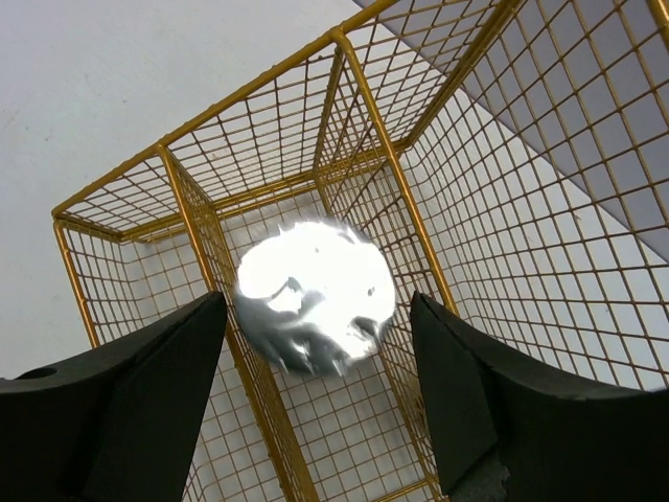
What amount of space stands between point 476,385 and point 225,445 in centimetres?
27.8

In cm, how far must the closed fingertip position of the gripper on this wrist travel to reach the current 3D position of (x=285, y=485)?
8.3

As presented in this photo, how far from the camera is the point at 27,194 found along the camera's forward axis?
0.317 meters

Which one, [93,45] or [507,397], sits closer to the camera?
[507,397]

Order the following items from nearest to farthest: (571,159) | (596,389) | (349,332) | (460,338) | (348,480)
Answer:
1. (596,389)
2. (460,338)
3. (349,332)
4. (348,480)
5. (571,159)

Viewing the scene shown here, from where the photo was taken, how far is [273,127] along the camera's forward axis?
0.338m

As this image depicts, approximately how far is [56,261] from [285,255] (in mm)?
253

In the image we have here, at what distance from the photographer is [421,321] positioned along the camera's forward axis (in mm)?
134

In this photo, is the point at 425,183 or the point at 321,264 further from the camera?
the point at 425,183

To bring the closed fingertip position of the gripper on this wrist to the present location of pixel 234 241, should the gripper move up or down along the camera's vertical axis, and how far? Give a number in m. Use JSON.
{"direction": "up", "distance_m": 0.029}

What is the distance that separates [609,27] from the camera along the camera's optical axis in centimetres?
31.6

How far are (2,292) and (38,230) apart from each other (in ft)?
0.173

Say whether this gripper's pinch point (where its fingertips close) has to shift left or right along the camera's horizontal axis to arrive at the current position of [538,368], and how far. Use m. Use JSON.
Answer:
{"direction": "right", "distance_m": 0.048}

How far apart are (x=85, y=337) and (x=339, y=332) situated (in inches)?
10.03

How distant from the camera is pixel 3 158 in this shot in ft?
1.045

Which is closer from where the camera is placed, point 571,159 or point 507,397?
point 507,397

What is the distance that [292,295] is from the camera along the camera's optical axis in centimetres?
15.0

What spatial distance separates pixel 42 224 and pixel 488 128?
0.373 m

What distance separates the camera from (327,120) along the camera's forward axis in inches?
8.16

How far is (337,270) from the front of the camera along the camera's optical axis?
15.2cm

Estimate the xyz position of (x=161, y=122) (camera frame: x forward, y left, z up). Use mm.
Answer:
(331, 141, 109)

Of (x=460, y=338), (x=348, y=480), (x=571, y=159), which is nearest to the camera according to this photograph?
(x=460, y=338)

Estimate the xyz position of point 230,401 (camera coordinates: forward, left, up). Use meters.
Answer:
(0.313, 0.080, -0.110)

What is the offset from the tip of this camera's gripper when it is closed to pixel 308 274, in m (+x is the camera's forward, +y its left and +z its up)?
(0.002, 0.003, 0.010)

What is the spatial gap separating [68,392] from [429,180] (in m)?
0.317

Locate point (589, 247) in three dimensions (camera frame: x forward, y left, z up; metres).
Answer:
(0.350, -0.219, 0.009)

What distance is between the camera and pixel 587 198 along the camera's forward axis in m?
0.355
